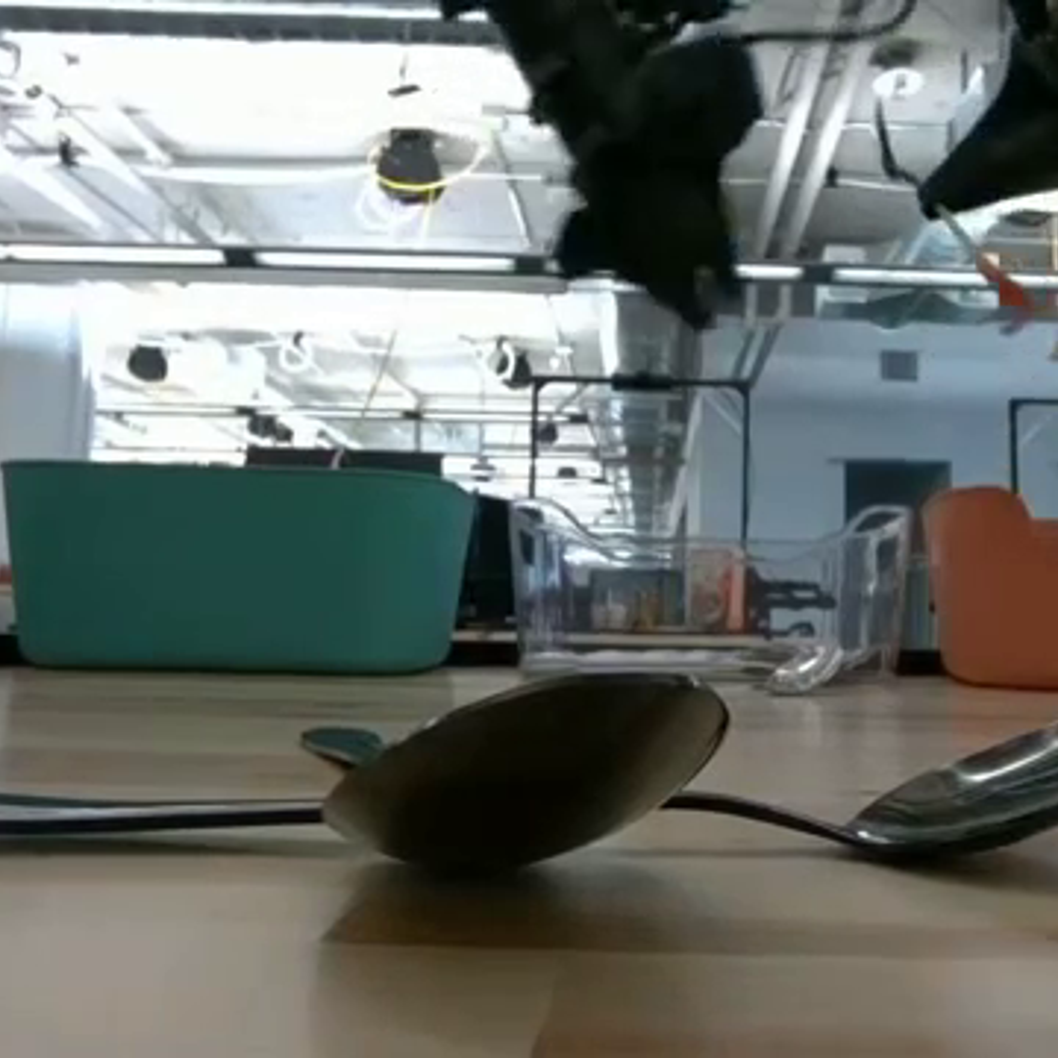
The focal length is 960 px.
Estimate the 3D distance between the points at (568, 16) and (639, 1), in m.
0.06
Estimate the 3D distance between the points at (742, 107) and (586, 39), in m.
0.09
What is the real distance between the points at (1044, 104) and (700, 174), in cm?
15.6
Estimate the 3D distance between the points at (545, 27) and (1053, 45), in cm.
23.5
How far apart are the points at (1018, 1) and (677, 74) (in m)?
0.20
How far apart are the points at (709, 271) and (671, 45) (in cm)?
10.2
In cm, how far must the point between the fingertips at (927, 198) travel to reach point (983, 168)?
3.1
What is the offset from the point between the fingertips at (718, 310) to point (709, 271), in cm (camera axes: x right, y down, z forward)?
-0.6, -1.2, -2.8
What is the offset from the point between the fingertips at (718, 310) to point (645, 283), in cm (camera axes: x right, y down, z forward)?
-3.8, -1.7, 1.4
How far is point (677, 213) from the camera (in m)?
0.46
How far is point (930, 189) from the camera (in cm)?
45.3
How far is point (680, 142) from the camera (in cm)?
44.0
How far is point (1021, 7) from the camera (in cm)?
47.3
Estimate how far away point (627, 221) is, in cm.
51.8
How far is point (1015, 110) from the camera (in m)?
0.43
